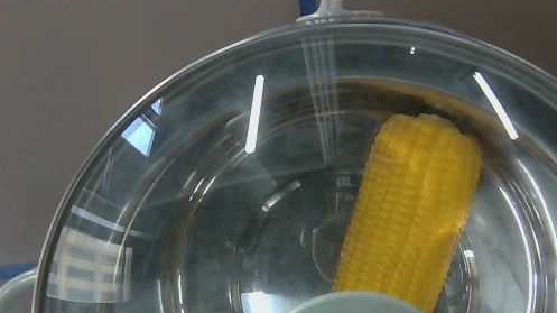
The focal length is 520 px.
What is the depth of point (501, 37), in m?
0.30
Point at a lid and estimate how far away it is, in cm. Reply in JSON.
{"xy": [200, 223], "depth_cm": 24.9}
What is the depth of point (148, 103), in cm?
18.3
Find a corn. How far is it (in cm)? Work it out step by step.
Position in the image: (421, 173)
Edges: (359, 195), (463, 225)
Span in the image = √((463 - 359)² + (225 - 195)²) = 108 px
Real span ≈ 4.8 cm
Distance from the camera = focal length × real span / span in the image = 520 × 4.8 / 108 = 23.1 cm
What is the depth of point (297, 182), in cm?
27.6
